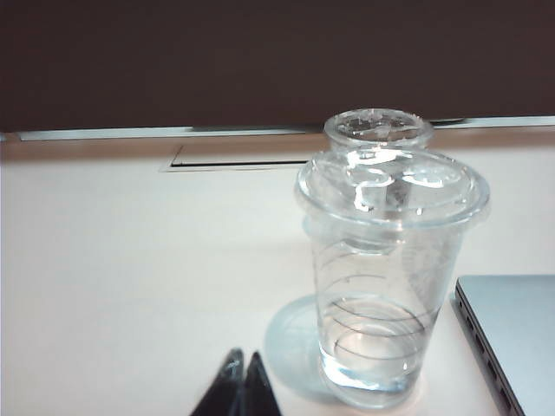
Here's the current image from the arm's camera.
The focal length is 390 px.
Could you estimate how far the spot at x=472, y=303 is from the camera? 12.0 inches
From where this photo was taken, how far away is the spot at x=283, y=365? 11.1 inches
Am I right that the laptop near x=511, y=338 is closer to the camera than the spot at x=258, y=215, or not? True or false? true
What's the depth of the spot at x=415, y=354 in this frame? 9.2 inches
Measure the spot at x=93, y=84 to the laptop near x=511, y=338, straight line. 26.2 inches
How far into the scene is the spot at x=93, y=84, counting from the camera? 25.4 inches
